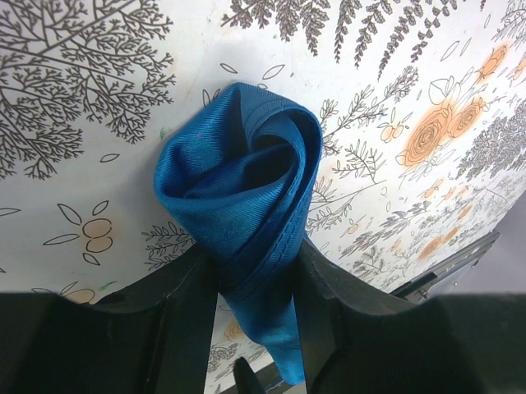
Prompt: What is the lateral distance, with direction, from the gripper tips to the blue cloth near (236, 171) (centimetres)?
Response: left 0.5 centimetres

